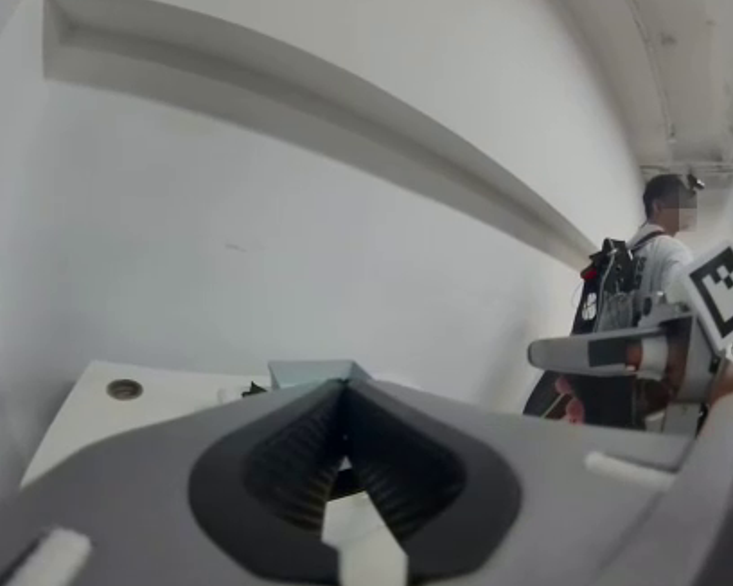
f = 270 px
For the pan located at 311,372 and the spot at 516,254, which is farther from the camera? Answer in a sentence.
The spot at 516,254 is the farther one.
Give me the direct distance from the spot at 119,60 to the pan located at 311,372. [m] Tell me briefly.
Estimated: 0.76 m.
What depth does the camera see the spot at 430,60 at, in m? Tell me briefly.
Roughly 0.54 m.
Checking: how far is the spot at 119,60 from my camera right now, in m? Tell me briefly.
Estimated at 0.31 m.
closer to camera: the spot at 374,150 or the spot at 441,223? Answer in a sentence.
The spot at 374,150 is closer to the camera.
Is the spot at 196,211 nearer than 0.26 m to the camera or not? Return a boolean.
False
How much distance separates the camera from the spot at 568,187, in m? Answer in a sentence.
It's 1.07 m away.
